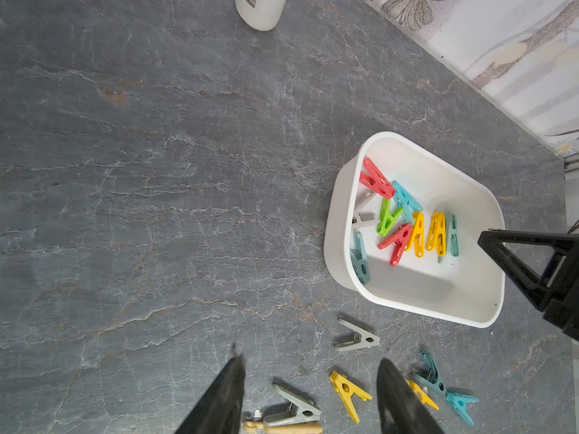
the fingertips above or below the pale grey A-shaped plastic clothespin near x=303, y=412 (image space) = Above
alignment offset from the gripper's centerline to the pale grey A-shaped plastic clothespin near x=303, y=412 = Left 0.4 cm; down 17.5 cm
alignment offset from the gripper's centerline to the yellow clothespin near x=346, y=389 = Right 4.1 cm; down 17.7 cm
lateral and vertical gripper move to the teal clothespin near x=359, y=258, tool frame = Right 6.0 cm; down 7.6 cm
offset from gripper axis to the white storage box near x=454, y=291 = Right 20.5 cm; down 14.9 cm
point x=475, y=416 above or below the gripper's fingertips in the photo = Below
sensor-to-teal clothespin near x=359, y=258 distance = 29.3 cm
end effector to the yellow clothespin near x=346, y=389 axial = 10.3 cm
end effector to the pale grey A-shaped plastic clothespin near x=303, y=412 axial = 8.0 cm
